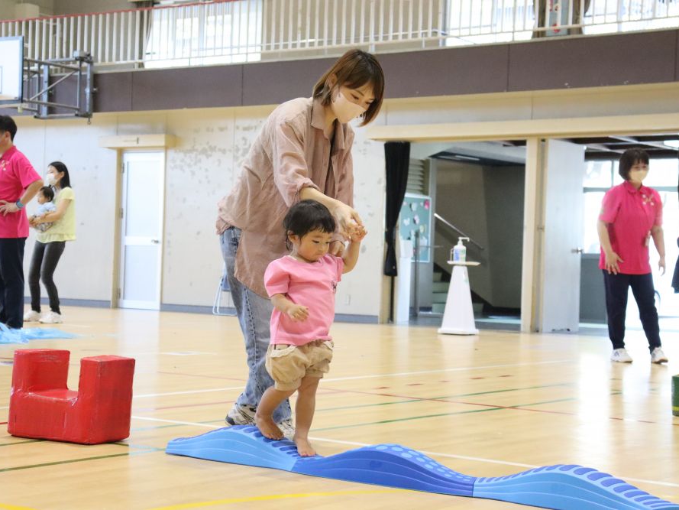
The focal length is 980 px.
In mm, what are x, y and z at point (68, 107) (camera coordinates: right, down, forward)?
(-3756, -2042, 13586)

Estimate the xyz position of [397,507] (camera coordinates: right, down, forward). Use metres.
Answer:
(0.14, 0.61, 2.38)

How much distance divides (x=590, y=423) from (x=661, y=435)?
0.33 meters

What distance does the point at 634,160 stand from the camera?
7286 millimetres

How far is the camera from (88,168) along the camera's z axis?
566 inches

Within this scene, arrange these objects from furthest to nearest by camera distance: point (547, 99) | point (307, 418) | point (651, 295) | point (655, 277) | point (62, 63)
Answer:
point (655, 277) > point (62, 63) > point (547, 99) > point (651, 295) > point (307, 418)

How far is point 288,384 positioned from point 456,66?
8770mm

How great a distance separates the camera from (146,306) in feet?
45.9

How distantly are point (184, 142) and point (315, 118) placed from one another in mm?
10763

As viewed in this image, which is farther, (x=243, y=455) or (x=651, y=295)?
(x=651, y=295)

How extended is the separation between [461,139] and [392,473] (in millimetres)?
9216

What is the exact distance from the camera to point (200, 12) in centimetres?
1351

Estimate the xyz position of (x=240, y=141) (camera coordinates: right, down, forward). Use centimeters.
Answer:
(-133, -152, 1316)

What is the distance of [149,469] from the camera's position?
275 cm

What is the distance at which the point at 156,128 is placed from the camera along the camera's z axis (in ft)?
45.5

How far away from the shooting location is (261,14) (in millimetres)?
13514

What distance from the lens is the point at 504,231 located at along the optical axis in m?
16.8

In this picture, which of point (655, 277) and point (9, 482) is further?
point (655, 277)

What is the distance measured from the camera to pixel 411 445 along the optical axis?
11.1ft

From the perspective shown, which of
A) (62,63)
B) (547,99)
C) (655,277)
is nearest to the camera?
(547,99)

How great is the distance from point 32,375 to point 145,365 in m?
2.64

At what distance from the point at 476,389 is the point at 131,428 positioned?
2.28 meters
